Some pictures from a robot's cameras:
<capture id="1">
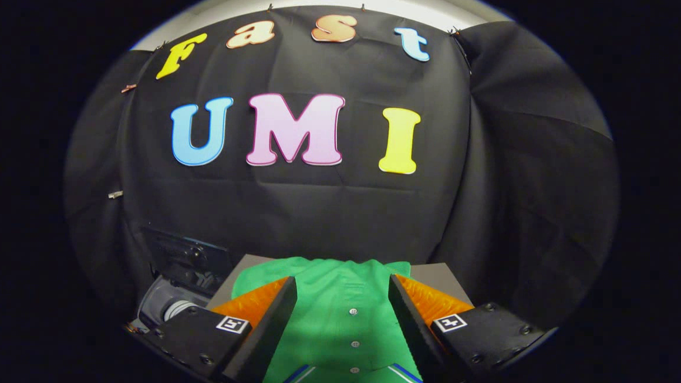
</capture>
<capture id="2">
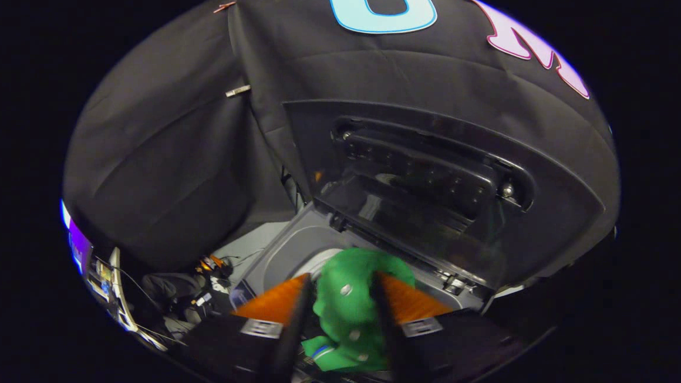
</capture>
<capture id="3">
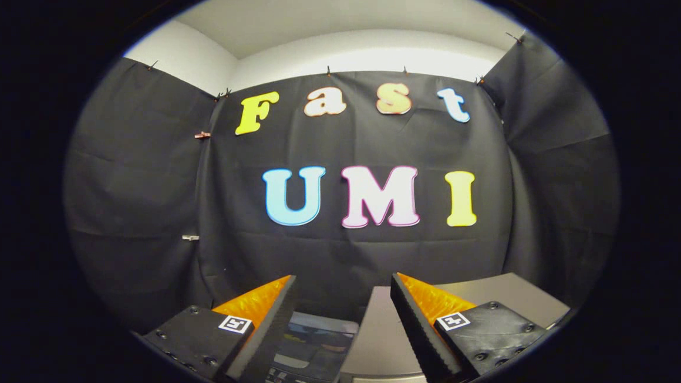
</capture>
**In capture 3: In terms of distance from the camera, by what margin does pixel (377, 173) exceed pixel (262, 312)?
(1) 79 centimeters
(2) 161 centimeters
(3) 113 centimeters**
1

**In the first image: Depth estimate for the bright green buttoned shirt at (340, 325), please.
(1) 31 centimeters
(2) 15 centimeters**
2

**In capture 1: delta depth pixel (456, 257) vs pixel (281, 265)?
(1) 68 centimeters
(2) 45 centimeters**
2

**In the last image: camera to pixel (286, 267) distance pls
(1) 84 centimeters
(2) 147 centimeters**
1

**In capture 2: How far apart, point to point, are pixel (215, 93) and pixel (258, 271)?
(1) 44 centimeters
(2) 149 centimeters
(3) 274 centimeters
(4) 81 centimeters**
4

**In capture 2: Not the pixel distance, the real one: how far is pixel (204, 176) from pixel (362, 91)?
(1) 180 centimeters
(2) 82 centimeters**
2

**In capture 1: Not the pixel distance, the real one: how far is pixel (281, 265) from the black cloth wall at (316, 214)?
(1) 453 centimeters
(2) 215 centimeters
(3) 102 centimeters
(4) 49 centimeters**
4

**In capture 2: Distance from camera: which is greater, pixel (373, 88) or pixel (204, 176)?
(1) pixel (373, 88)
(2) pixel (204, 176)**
2

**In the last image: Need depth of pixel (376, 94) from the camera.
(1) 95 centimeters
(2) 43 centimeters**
1

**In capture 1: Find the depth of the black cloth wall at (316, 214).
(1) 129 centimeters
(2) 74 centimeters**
2

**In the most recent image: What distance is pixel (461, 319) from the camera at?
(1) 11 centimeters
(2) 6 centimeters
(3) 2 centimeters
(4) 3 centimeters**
2

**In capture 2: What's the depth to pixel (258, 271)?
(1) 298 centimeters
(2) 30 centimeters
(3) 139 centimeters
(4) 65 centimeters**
2

